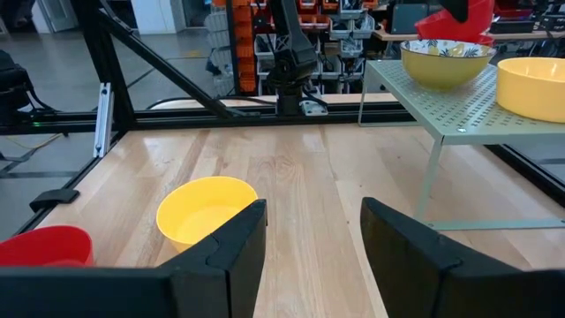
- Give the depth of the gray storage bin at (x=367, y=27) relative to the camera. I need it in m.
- 1.982 m
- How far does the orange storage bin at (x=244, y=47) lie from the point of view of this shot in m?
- 2.395 m
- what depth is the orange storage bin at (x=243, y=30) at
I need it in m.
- 2.323 m
